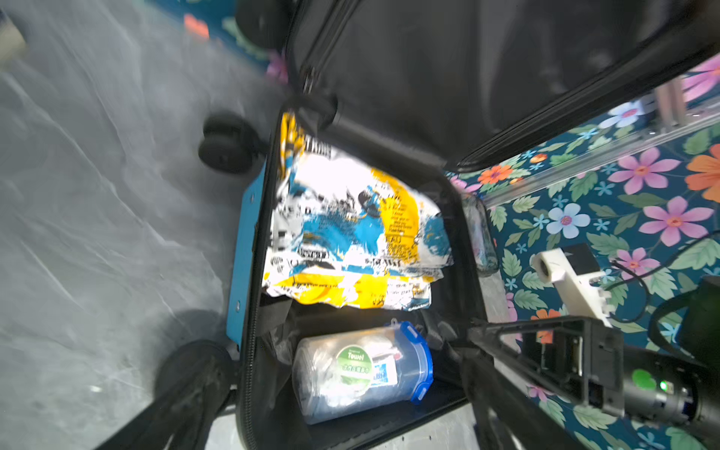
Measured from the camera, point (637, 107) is 0.522 m away.
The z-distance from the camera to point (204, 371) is 0.087 m.
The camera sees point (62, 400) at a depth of 0.190 m.
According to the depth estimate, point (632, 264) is 0.543 m from the camera.
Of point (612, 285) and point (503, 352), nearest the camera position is point (503, 352).
